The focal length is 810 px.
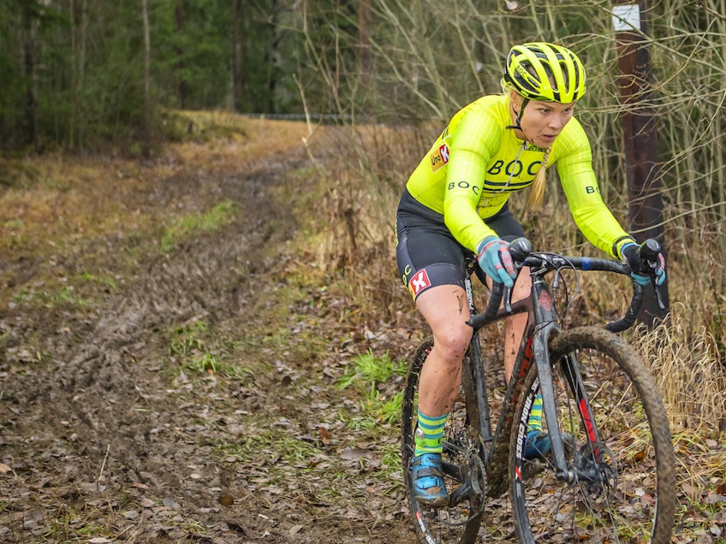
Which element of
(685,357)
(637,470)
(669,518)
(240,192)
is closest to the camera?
(669,518)

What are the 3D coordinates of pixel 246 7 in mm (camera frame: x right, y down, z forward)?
(-6187, -14152, 43739)

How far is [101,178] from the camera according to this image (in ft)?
69.2

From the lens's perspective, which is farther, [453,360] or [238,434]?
[238,434]

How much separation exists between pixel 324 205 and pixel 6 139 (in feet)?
36.9

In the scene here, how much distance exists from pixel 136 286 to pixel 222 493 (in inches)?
233

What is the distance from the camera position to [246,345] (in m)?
8.71

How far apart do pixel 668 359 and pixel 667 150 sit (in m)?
5.99

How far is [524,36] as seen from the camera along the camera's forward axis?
34.5 ft

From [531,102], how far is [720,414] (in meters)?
2.69

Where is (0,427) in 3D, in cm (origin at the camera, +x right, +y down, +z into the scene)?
(-280, 120, 632)

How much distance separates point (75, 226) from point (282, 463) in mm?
10295

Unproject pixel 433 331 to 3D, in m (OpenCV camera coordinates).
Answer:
(0.35, 0.30, 4.04)

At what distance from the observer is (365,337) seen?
8.60 metres

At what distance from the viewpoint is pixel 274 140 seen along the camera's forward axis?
111 ft

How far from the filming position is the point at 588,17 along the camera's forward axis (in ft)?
31.0

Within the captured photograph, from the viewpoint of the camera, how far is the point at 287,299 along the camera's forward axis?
33.9ft

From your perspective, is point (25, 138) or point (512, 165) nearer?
point (512, 165)

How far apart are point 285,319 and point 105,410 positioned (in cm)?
305

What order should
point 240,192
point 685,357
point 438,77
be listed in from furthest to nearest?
point 240,192
point 438,77
point 685,357

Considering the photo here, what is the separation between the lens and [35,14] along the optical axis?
17.5m

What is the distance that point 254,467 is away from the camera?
5.98 metres

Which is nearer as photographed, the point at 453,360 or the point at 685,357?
the point at 453,360
